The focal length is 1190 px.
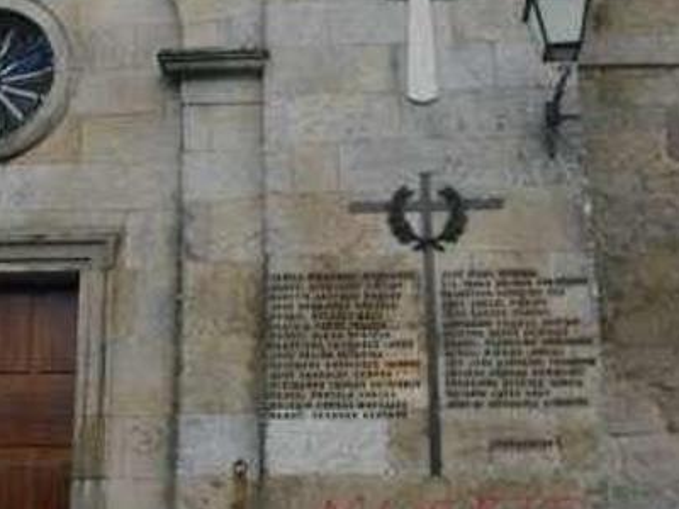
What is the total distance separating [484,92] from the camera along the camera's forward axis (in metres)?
7.35

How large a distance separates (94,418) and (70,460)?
0.33 metres

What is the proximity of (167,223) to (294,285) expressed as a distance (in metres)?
0.93

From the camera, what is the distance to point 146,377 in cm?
704

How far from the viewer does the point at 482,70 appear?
7.39 m

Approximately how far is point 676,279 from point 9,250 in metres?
4.57

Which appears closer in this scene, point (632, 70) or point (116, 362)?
point (116, 362)

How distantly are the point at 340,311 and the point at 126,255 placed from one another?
54.6 inches

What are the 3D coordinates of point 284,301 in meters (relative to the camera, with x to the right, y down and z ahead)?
(-0.32, 0.27, 6.97)

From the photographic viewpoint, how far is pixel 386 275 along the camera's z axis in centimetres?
701

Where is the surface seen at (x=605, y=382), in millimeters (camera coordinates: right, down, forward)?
(1799, 875, 8291)

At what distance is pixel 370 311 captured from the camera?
6.93 metres

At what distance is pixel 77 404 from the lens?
702 centimetres

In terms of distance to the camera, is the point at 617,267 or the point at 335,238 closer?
the point at 335,238

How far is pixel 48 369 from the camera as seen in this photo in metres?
7.24

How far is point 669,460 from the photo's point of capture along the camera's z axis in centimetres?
815

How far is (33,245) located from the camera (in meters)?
7.26

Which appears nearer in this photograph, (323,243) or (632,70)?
(323,243)

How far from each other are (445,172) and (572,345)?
1.26 metres

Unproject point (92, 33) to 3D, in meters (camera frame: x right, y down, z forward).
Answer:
(-1.61, -1.45, 7.73)

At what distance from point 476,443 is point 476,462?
0.34ft
